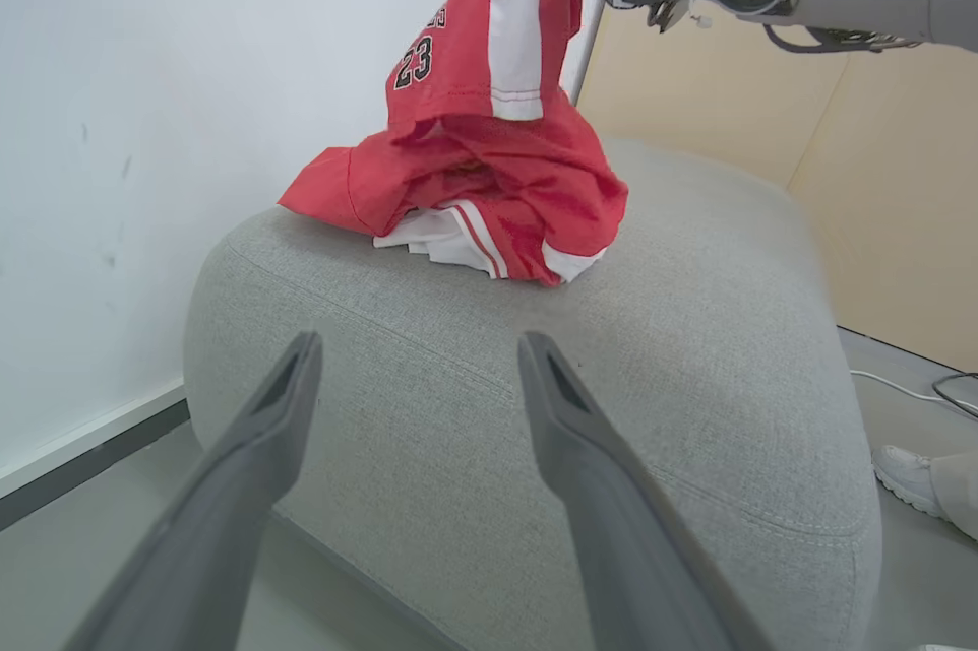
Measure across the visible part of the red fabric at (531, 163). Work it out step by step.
Real size ≈ 19.8 cm
Edge pixels: (404, 57), (615, 232)
Size in the image = √((615 - 404)² + (232 - 57)²) = 274 px
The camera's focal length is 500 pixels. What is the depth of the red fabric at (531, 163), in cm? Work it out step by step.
Distance = focal length · real size / size in the image = 500 · 19.8 / 274 = 36.1 cm
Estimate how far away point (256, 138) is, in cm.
58.6
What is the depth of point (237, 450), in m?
0.08
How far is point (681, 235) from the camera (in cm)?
51.4
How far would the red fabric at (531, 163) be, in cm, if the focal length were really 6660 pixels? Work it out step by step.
Distance = focal length · real size / size in the image = 6660 · 19.8 / 274 = 481.3 cm
